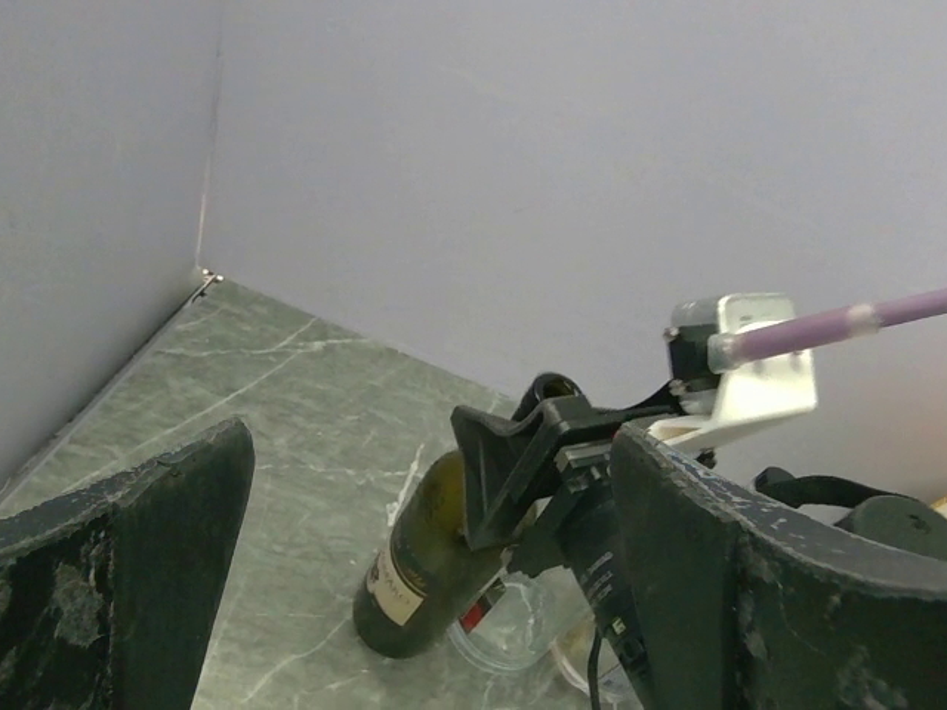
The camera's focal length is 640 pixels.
What is the projected distance from the fingertips to the bottle at <428, 576> along the approach direction? Measure in metres.
Something like 0.066m.
By how much, and which way, is the bottle at <428, 576> off to the side of the gripper? Measure in metres.
Looks like 0.012m to the left.
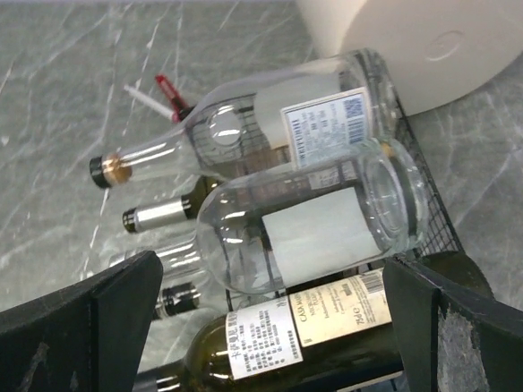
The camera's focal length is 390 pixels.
What is the projected distance from the fingertips to the cream cylinder along the approach direction? Measure in metres.
Something like 0.288m.
By how much, and which way, is the black cap at <96, 163> off to the side of the gripper? Measure in metres.
Looks like 0.153m to the left.
